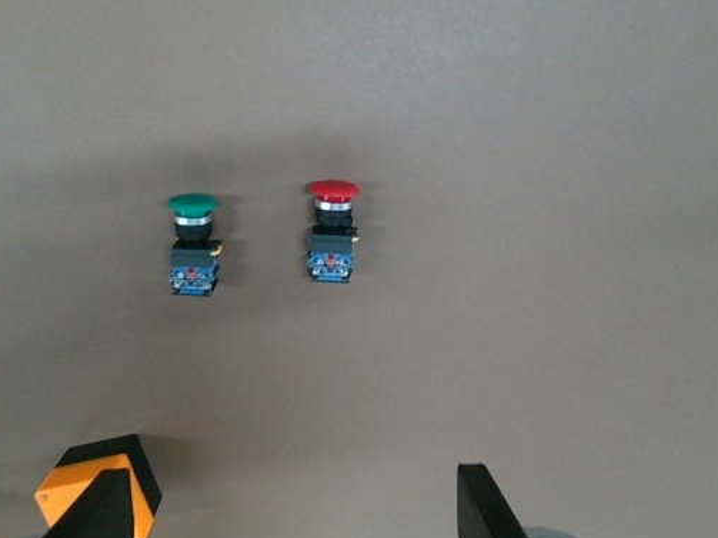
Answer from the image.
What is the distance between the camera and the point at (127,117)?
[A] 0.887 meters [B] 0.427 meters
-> B
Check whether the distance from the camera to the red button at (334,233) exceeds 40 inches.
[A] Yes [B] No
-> B
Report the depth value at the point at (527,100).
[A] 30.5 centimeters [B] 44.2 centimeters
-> B
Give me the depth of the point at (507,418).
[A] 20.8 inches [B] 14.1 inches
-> A
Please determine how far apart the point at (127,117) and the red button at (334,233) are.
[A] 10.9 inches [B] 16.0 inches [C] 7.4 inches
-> C
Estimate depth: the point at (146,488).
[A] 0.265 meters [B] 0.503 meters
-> B
